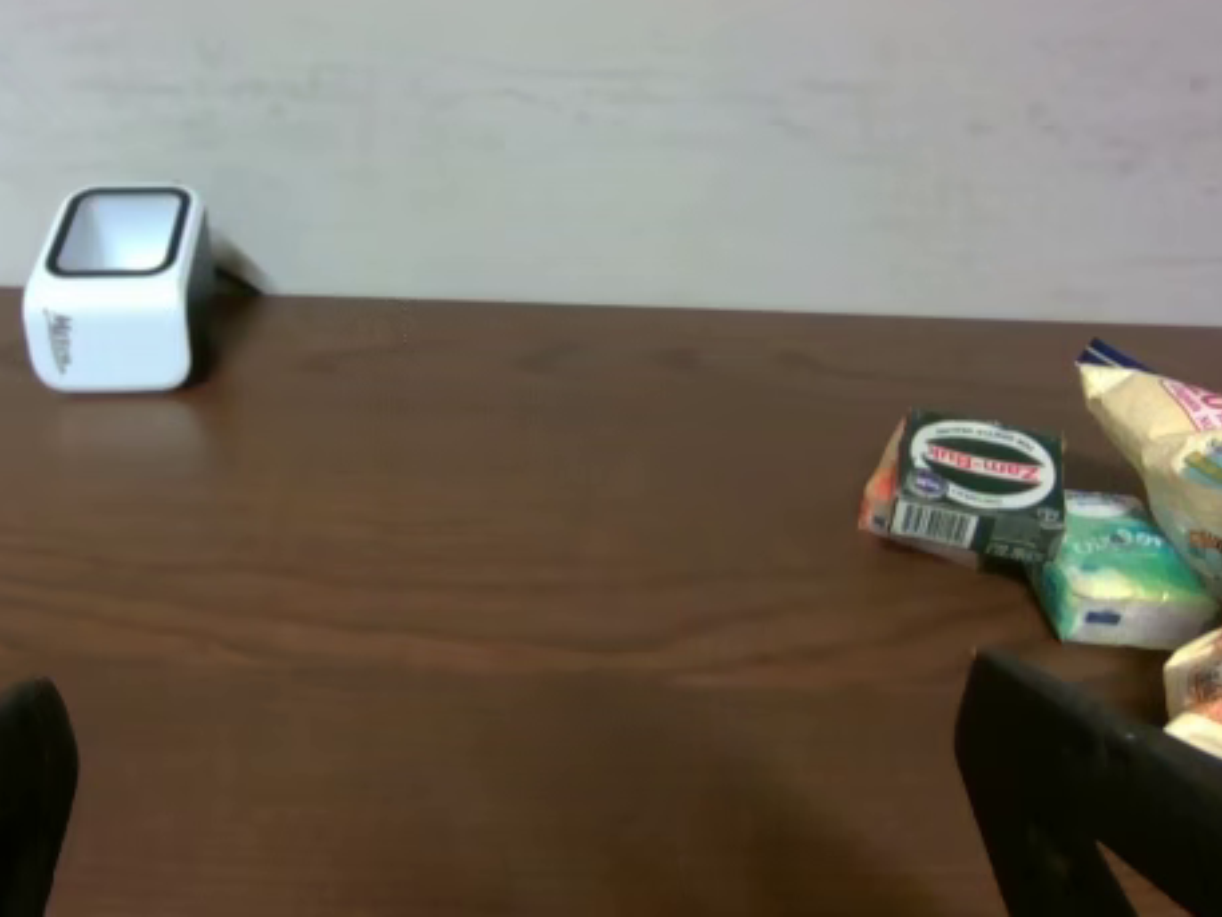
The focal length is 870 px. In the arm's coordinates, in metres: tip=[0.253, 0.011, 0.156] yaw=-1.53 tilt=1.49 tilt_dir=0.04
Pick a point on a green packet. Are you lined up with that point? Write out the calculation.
Green packet: at (1121, 592)
Where the gripper would land, going straight down: below the picture
Error right in the picture ≈ 0.241 m
Error up in the picture ≈ 0.195 m
Picture right, in the arm's axes = (cos(yaw), sin(yaw)) = (cos(-1.53), sin(-1.53)) = (0.041, -0.999)
Picture up, in the arm's axes = (-sin(yaw), cos(yaw)) = (0.999, 0.041)
Move = error right × picture right + error up × picture up = 0.241 × (0.041, -0.999) + 0.195 × (0.999, 0.041) = (0.205, -0.233) m
New position = tip + move = (0.253, 0.011) + (0.205, -0.233) = (0.458, -0.222) m
Distance to move = √(0.205² + (-0.233)²) = 0.310 m
Lined up (within 0.02 m)? 0.310 ≥ 0.02, so no
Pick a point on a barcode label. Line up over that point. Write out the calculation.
Barcode label: at (929, 525)
Where the gripper would land, going straight down: below the picture
Error right in the picture ≈ 0.185 m
Error up in the picture ≈ 0.239 m
Picture right, in the arm's axes = (cos(yaw), sin(yaw)) = (cos(-1.53), sin(-1.53)) = (0.041, -0.999)
Picture up, in the arm's axes = (-sin(yaw), cos(yaw)) = (0.999, 0.041)
Move = error right × picture right + error up × picture up = 0.185 × (0.041, -0.999) + 0.239 × (0.999, 0.041) = (0.246, -0.175) m
New position = tip + move = (0.253, 0.011) + (0.246, -0.175) = (0.499, -0.164) m
Distance to move = √(0.246² + (-0.175)²) = 0.302 m
Lined up before moving (within 0.02 m)? 0.302 ≥ 0.02, so no
